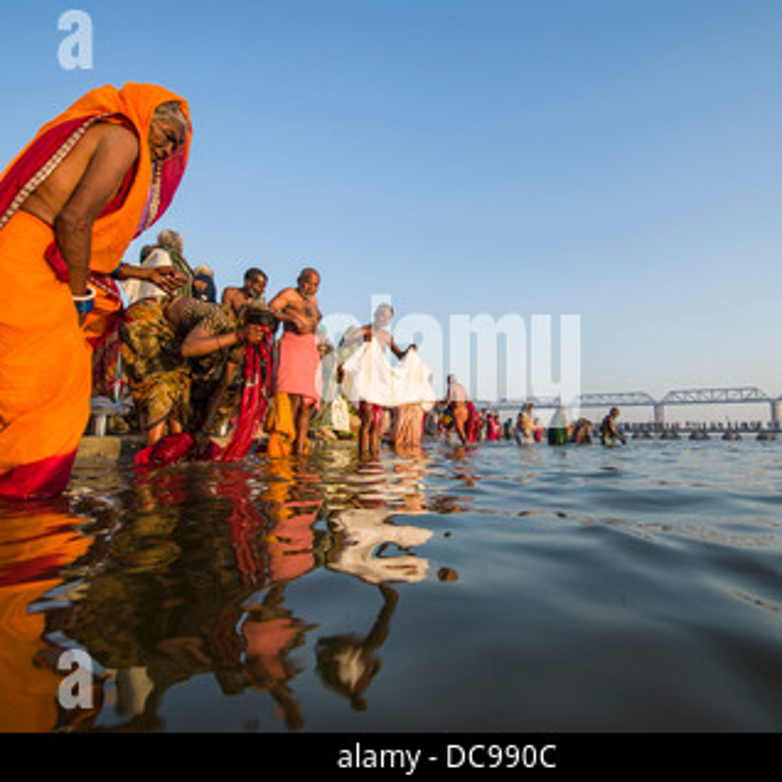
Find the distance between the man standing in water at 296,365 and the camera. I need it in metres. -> 4.101 m
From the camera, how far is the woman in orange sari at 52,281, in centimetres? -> 213.4 cm
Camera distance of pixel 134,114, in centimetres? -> 219.2 cm
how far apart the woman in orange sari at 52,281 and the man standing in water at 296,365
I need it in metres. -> 2.014 m
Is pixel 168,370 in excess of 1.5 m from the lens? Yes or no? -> Yes
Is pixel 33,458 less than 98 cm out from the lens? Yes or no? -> No
